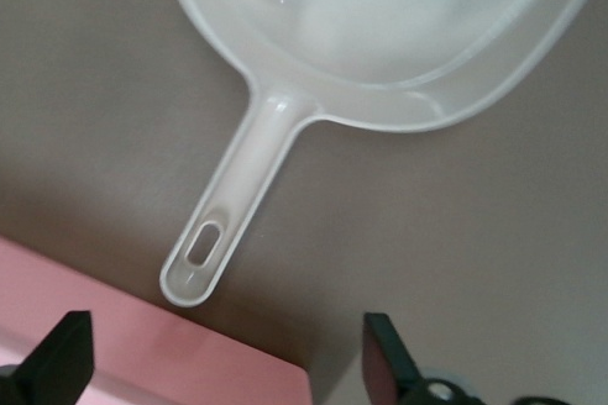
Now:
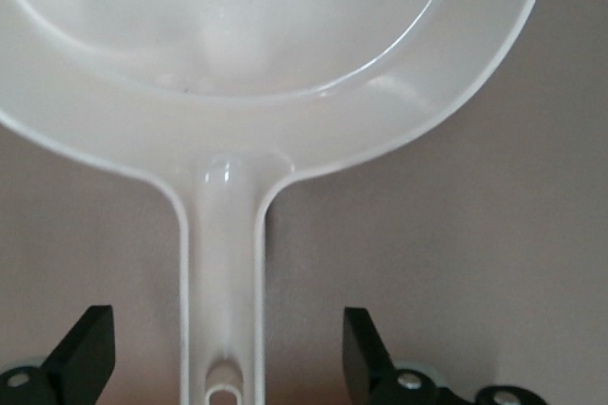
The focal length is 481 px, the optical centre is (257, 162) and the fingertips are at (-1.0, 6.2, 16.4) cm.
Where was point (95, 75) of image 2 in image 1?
[225, 3]
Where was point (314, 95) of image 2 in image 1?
[350, 85]
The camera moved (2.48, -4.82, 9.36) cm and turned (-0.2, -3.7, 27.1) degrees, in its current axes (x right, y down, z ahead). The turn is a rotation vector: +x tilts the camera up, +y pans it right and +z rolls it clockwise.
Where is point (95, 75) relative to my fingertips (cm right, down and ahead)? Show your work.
In image 1: (225, 3)
Lens distortion: small
Corrected for the turn = (225, 3) rotated by (0.2, 3.7, -27.1) degrees = (186, 27)
Disparity in x = 186 − 95 = 91 px
Pixels from centre = 186 − 257 = -71 px
Depth = (focal length × move right − pixels from centre × move ahead) ÷ disparity = (481 × 2.48 − (-71) × 9.36) ÷ 91 = (1192.88 − (-664.56)) ÷ 91 = 1857.44 ÷ 91 = 20.4 cm
Right of the camera = (x − centre x) × depth ÷ focal length = (95 − 257) × 20.4 ÷ 481 = -6.9 cm
Down from the camera = (y − centre y) × depth ÷ focal length = (75 − 162) × 20.4 ÷ 481 = -3.7 cm
From the fingertips = (right, down, depth) − fingertips = (-6.9, -3.7, 20.4) − (-1.0, 6.2, 16.4) = (-5.9, -9.9, 4.0) cm
Would closing now pinch that exact spot? no
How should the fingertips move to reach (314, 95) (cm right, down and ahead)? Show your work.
In image 1: (350, 85)
Lens distortion: small
Corrected for the turn = (350, 85) rotated by (0.2, 3.7, -27.1) degrees = (335, 41)
Disparity in y = 41 − 95 = -54 px
Pixels from centre = 41 − 162 = -121 px
Depth = (focal length × move down − pixels from centre × move ahead) ÷ disparity = (481 × (-4.82) − (-121) × 9.36) ÷ (-54) = (-2318.42 − (-1132.56)) ÷ (-54) = -1185.86 ÷ (-54) = 22.0 cm
Right of the camera = (x − centre x) × depth ÷ focal length = (314 − 257) × 22.0 ÷ 481 = 2.6 cm
Down from the camera = (y − centre y) × depth ÷ focal length = (95 − 162) × 22.0 ÷ 481 = -3.1 cm
From the fingertips = (right, down, depth) − fingertips = (2.6, -3.1, 22.0) − (-1.0, 6.2, 16.4) = (3.6, -9.3, 5.6) cm
Would closing now pinch that exact spot? no
